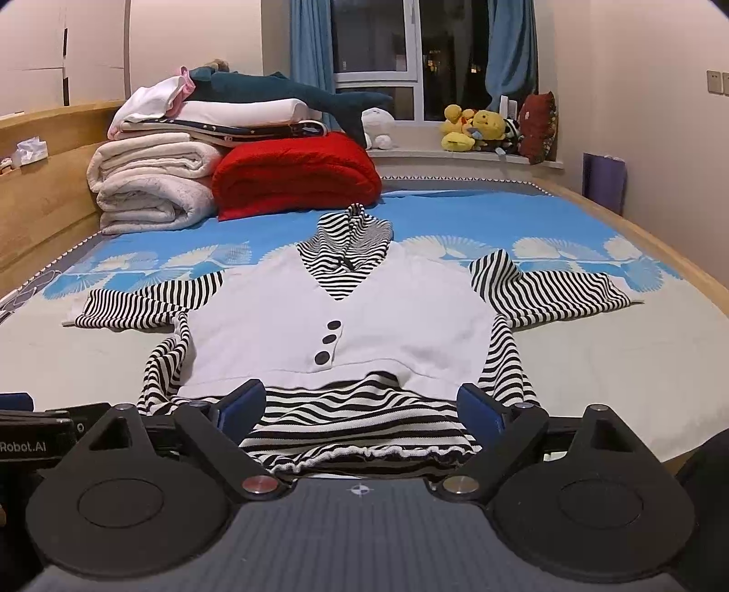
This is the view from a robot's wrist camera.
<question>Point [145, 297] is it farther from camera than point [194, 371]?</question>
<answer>Yes.</answer>
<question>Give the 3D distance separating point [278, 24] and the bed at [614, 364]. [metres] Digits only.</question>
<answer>2.12</answer>
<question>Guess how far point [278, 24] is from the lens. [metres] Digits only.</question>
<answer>1.38</answer>
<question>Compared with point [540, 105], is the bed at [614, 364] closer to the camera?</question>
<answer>Yes.</answer>
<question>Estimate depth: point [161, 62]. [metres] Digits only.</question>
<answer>1.20</answer>
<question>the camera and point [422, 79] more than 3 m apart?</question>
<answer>No.</answer>
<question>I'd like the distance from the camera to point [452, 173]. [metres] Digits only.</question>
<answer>1.47</answer>
